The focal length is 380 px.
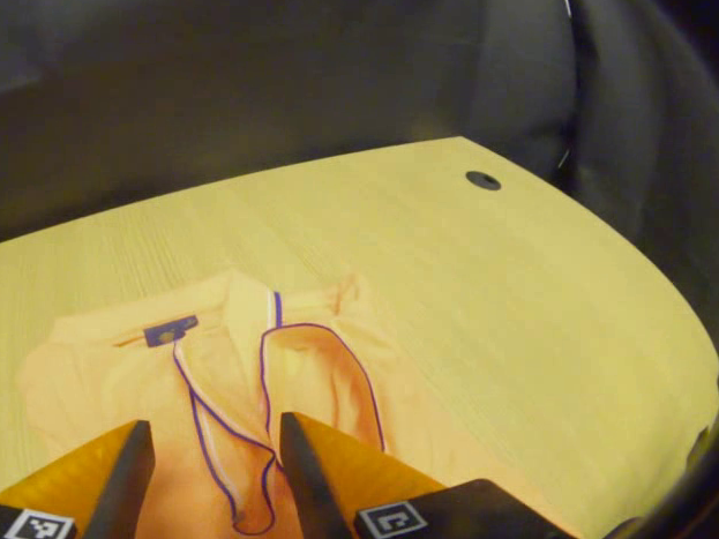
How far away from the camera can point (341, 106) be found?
1.465 feet

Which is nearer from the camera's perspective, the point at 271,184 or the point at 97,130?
the point at 97,130

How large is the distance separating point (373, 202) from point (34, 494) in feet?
1.33

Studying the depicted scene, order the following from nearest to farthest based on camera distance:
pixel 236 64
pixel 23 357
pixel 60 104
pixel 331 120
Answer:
pixel 23 357 → pixel 60 104 → pixel 236 64 → pixel 331 120

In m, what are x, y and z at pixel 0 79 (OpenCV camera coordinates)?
(-0.323, -0.228, 0.183)

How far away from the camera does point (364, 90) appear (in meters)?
0.45

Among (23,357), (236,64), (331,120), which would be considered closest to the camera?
(23,357)

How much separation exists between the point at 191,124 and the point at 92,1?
199 mm

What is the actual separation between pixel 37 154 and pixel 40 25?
16.9 centimetres

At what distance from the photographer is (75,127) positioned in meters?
0.27

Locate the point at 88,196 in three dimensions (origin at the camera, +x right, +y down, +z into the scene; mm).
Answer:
(-298, -98, 324)

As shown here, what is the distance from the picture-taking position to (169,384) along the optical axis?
19.8 cm

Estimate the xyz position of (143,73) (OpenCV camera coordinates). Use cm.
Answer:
(-19.6, -23.3, 27.7)

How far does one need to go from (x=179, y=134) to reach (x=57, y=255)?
0.666 feet

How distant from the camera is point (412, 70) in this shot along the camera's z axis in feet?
1.54

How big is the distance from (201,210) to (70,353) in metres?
0.22

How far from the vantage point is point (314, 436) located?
0.13 metres

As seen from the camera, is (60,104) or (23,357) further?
(60,104)

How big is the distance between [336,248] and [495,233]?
0.644 ft

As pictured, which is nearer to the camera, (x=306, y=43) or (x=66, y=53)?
(x=66, y=53)

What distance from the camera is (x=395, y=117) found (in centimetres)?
51.3

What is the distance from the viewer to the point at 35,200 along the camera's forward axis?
282mm

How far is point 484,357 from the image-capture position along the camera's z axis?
10.51 inches
